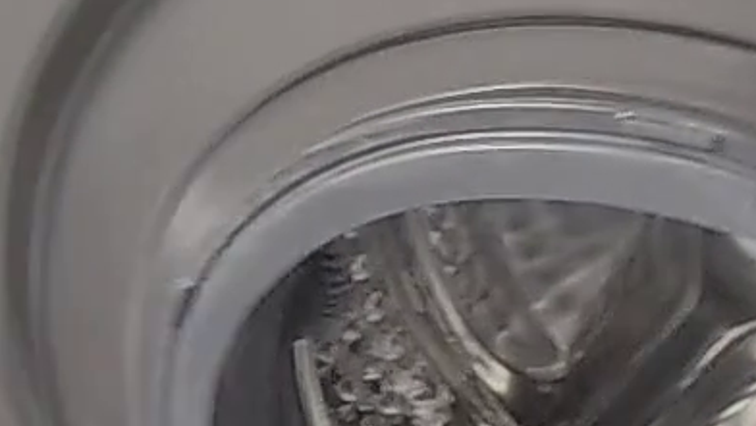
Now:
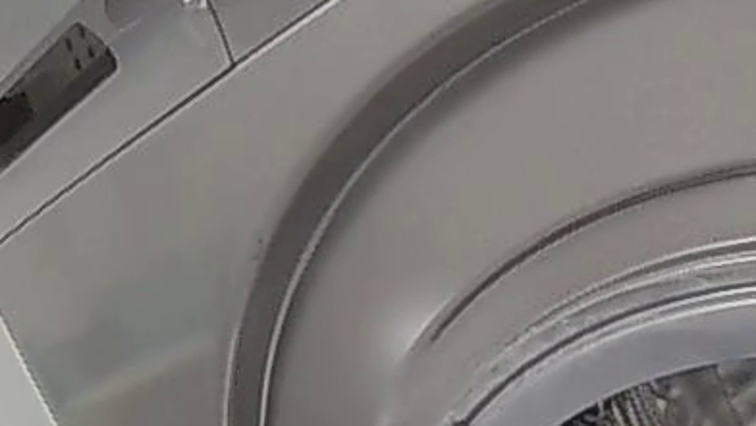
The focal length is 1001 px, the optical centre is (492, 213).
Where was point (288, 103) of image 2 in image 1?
[20, 3]
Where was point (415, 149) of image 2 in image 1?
[131, 39]
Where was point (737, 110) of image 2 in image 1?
out of view
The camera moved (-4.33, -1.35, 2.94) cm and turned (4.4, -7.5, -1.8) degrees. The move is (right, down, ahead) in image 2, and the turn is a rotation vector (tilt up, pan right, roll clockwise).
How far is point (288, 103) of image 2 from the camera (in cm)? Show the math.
In image 1: (20, 3)
Lens distortion: too large to triangulate
Estimated depth ≈ 25.5 cm
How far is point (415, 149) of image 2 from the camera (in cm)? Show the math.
In image 1: (131, 39)
Lens distortion: too large to triangulate
Estimated depth ≈ 25.0 cm
